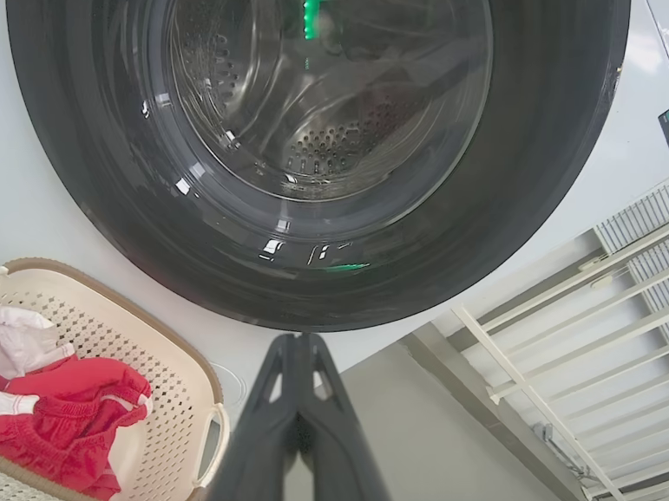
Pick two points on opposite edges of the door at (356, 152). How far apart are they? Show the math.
True size ~ 47.6 cm
Edges: (45, 152), (591, 152)
Size in pixels = 591 - 45 = 546 px
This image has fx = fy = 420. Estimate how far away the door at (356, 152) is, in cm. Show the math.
Depth = focal length * true size / size in pixels = 420 * 47.6 / 546 = 36.6 cm
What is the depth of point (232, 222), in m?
0.45
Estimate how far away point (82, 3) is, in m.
0.33
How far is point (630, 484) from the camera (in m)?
1.75
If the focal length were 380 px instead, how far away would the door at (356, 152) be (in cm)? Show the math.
Depth = focal length * true size / size in pixels = 380 * 47.6 / 546 = 33.1 cm
